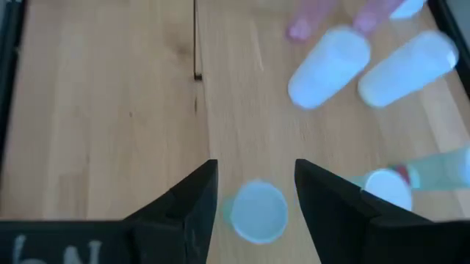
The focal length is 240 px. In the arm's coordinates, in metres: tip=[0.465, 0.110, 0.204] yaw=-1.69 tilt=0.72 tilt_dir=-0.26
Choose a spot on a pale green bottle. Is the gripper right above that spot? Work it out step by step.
Pale green bottle: pixel (255, 211)
Going straight down, the gripper lands at: (238, 188)
Error right in the picture ≈ 0.000 m
Error up in the picture ≈ -0.016 m
Picture right, in the arm's axes = (cos(yaw), sin(yaw)) = (cos(-1.69), sin(-1.69)) = (-0.119, -0.993)
Picture up, in the arm's axes = (-sin(yaw), cos(yaw)) = (0.993, -0.119)
Move = error right · picture right + error up · picture up = 0.000 · (-0.119, -0.993) + (-0.016) · (0.993, -0.119) = (-0.016, 0.002) m
Goal = tip + move = (0.465, 0.110) + (-0.016, 0.002) = (0.449, 0.112) m
Distance to move = √((-0.016)² + 0.002²) = 0.016 m
Lined up (within 0.02 m)? 0.016 < 0.02, so yes
